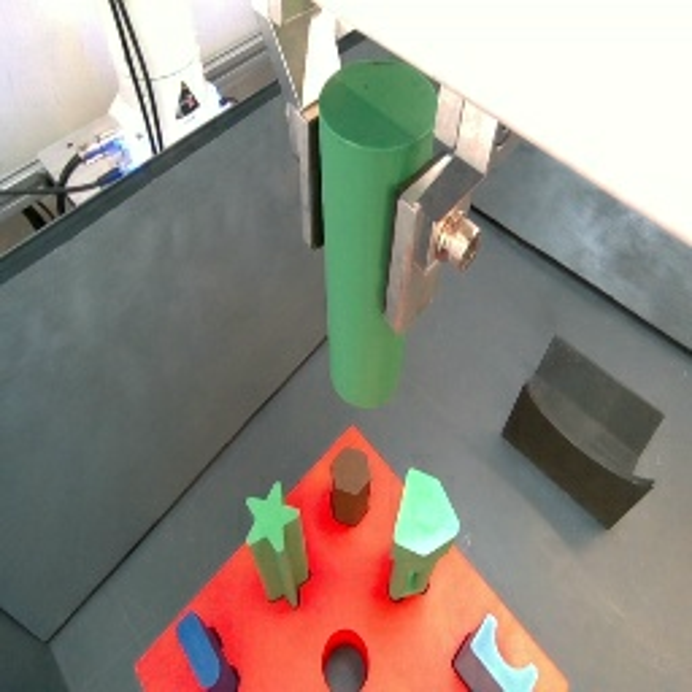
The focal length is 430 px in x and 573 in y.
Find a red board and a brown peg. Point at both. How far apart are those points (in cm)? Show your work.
Red board: at (282, 639), depth ≈ 32.5 cm
Brown peg: at (350, 487), depth ≈ 32.9 cm
Offset in the image plane ≈ 10.2 cm
Depth offset = 32.9 − 32.5 = 0.4 cm
Straight-line distance = √(offset in the image plane² + depth offset²) = √(10.2² + 0.4²) = 10.2 cm
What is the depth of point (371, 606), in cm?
33.5
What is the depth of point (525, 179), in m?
0.589
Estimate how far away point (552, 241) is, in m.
0.577
